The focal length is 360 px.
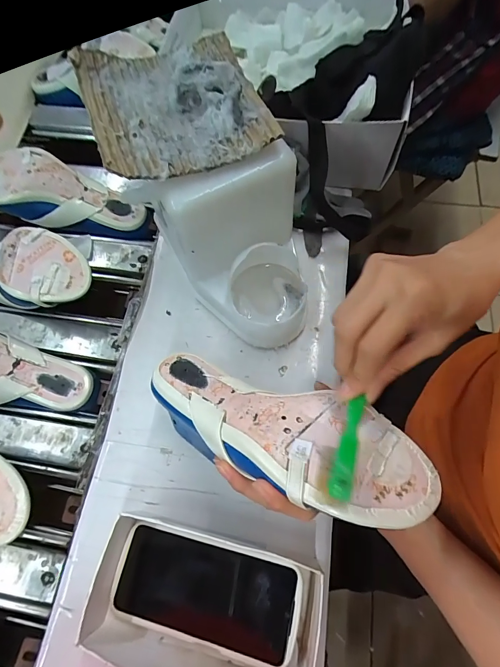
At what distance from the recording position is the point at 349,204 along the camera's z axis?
49.9 cm

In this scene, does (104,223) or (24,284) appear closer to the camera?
(24,284)

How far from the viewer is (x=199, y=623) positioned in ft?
1.010

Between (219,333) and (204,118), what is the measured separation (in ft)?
0.739

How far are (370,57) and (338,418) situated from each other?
1.336ft

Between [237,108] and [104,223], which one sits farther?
[104,223]

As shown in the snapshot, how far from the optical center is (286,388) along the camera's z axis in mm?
412

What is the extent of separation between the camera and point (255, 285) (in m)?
0.426

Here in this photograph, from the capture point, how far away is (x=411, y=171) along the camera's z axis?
796mm

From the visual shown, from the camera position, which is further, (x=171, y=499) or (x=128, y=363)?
(x=128, y=363)

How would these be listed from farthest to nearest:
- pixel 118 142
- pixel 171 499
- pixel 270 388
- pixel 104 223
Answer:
pixel 104 223, pixel 270 388, pixel 171 499, pixel 118 142

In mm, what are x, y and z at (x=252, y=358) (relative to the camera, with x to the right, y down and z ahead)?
(3, 30, 426)

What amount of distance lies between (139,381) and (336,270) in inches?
11.06

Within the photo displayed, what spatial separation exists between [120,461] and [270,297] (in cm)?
24.7

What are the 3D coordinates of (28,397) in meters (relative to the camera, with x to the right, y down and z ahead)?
(-0.265, 0.077, 0.433)

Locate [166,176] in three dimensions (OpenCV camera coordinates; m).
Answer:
(-0.071, -0.135, 0.311)

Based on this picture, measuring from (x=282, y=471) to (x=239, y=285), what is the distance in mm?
249

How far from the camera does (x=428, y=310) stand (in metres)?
0.214

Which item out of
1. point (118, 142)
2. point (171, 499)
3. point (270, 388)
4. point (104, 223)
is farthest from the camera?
point (104, 223)

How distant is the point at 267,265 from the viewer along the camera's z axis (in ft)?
1.391

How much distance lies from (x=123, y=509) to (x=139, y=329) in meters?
0.201

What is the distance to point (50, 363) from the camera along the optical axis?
442 millimetres

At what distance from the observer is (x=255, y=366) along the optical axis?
42.3cm
